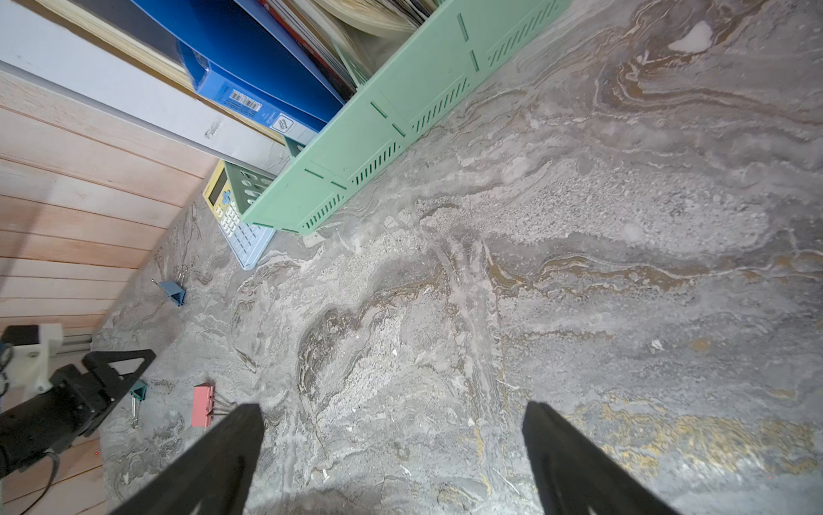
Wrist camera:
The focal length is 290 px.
### Would you say the mint-green file holder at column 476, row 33 is left or right of the gripper?
[A] left
[B] right
B

### Looking down the gripper's axis, how far ahead of the tips is the mint-green file holder?
[A] 10.3 centimetres
[B] 19.6 centimetres
B

